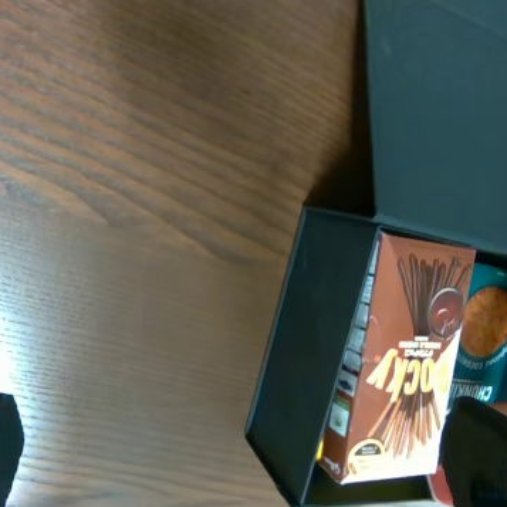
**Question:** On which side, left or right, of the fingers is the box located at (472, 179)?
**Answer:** Measured against the claw, the box located at (472, 179) lies right.

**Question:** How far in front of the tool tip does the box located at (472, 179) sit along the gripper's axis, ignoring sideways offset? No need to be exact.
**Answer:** For the fingertips to be even with the box located at (472, 179), the arm must advance 22 cm.

